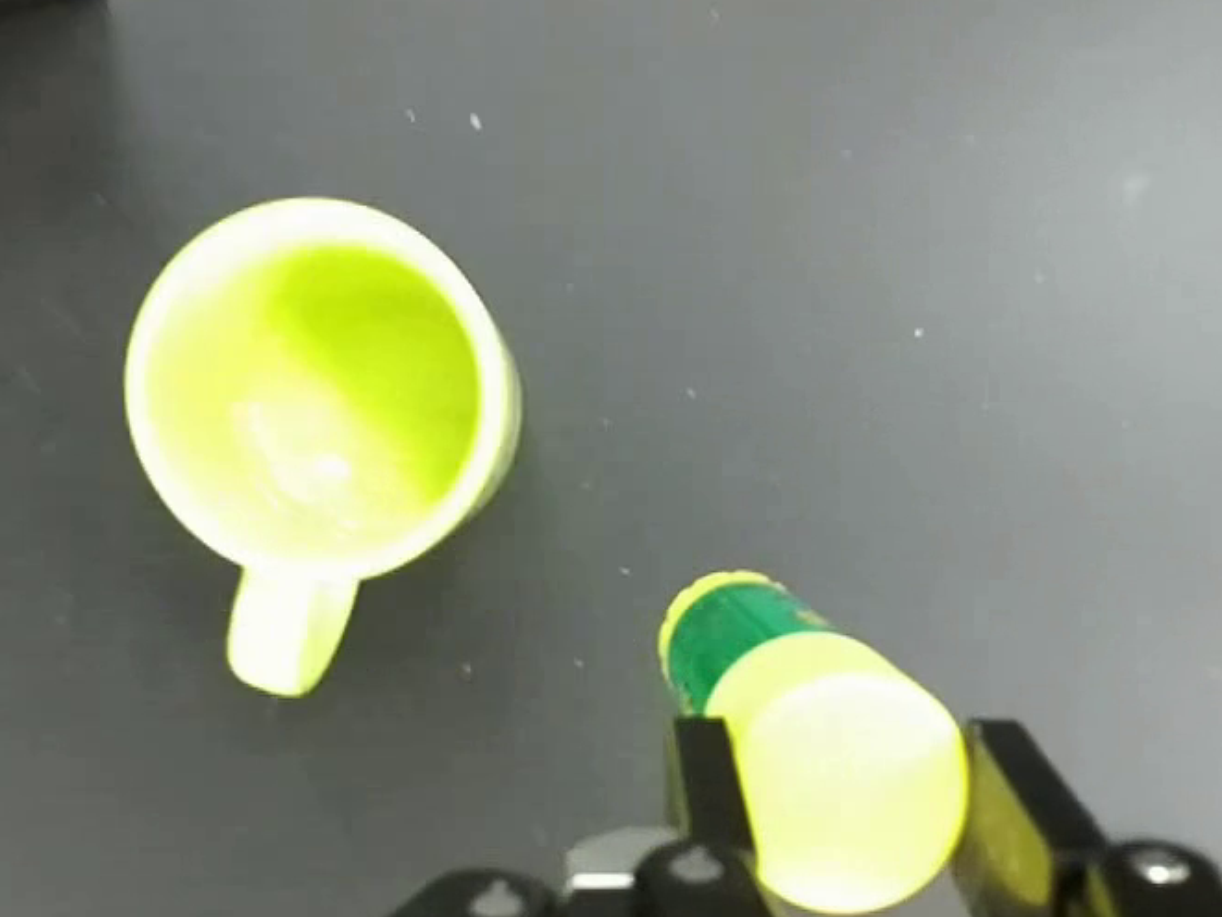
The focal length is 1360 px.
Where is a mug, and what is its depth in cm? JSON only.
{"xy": [319, 364], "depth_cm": 39.8}
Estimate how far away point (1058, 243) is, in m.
0.402
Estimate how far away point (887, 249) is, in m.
0.402
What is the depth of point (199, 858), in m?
0.432
